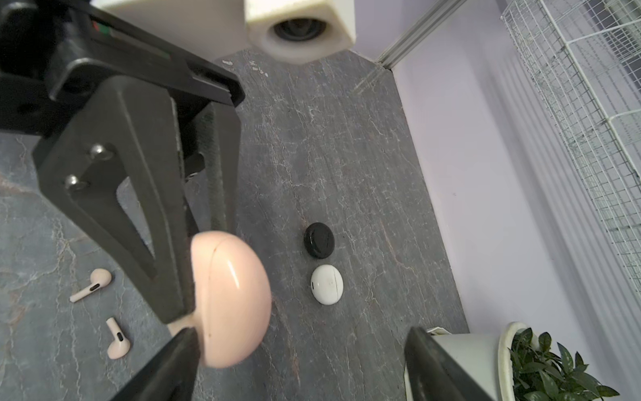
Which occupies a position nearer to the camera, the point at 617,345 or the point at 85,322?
the point at 85,322

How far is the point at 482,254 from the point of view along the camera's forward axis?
1.971ft

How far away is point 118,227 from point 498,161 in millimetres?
663

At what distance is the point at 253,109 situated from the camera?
1.375 feet

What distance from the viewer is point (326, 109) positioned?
53.3cm

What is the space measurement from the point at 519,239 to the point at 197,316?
62.5 centimetres

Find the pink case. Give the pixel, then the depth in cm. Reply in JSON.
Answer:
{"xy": [233, 298], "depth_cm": 9.3}

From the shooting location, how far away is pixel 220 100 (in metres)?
0.12

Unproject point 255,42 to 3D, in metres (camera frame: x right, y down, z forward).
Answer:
(-0.021, -0.046, 0.082)

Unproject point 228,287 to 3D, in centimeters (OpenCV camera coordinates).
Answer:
(-3.2, 2.8, 9.3)

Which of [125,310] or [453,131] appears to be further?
[453,131]

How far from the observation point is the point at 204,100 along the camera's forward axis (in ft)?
0.37

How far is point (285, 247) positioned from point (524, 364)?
0.32 metres

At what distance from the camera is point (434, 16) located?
67.9 centimetres

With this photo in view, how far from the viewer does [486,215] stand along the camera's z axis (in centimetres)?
59.8

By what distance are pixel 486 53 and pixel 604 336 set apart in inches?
20.68

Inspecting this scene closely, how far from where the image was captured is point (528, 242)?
0.55 meters

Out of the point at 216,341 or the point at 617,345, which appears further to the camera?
the point at 617,345
